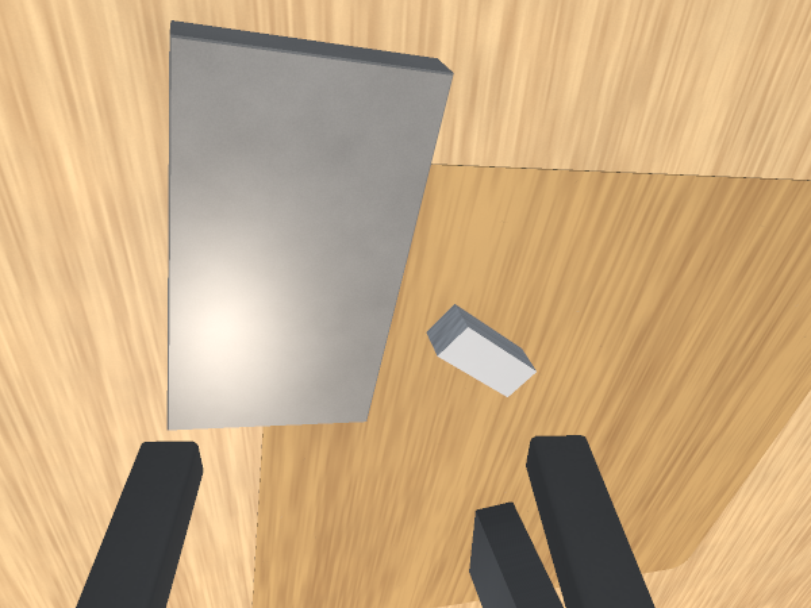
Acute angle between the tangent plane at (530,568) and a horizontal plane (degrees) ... 90°
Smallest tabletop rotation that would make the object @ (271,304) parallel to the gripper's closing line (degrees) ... 79°
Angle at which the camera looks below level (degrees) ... 50°
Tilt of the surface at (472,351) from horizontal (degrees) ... 0°
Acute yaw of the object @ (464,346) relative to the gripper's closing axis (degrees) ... 42°
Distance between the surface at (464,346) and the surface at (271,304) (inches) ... 4 inches
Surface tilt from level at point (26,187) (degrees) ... 0°
